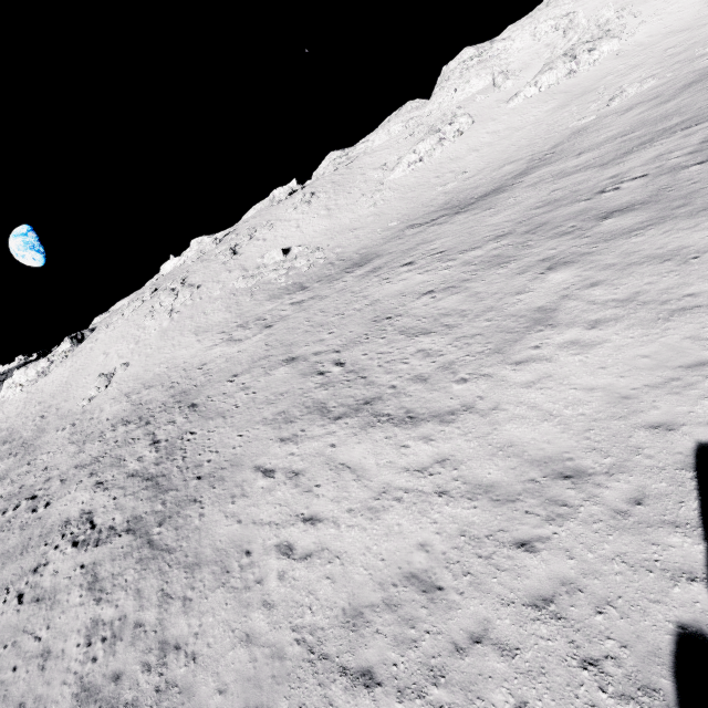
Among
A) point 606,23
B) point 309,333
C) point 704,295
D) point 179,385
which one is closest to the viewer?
point 704,295

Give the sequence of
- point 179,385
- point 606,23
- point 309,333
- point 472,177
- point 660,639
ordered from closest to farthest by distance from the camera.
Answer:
1. point 660,639
2. point 309,333
3. point 179,385
4. point 472,177
5. point 606,23

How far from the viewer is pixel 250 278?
124 ft

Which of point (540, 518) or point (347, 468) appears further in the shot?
point (347, 468)

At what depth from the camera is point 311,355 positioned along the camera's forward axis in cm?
1919

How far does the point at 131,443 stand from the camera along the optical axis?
20.6 m

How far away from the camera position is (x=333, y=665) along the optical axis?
7.31 metres

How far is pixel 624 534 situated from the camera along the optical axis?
22.4 feet

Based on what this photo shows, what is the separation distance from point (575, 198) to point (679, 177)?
14.2 ft

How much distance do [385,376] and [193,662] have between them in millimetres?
10345

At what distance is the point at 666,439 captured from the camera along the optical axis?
25.4 ft

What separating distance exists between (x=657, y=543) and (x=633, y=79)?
43.2 metres

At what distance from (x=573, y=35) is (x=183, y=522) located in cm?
6202

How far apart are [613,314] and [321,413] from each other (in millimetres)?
10791

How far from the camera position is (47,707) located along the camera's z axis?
9.07 meters

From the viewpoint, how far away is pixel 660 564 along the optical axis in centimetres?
623

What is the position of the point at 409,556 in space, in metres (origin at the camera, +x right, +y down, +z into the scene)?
(1.33, 4.83, 8.43)

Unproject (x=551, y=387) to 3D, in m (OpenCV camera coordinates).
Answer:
(5.77, 0.99, 10.35)

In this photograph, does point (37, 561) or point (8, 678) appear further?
point (37, 561)

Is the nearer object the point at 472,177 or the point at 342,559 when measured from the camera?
the point at 342,559

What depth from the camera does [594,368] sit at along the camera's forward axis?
10.1 metres

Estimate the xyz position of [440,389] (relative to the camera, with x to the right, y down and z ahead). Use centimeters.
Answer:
(308, 128, 1255)

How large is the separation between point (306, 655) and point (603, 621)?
19.3 feet
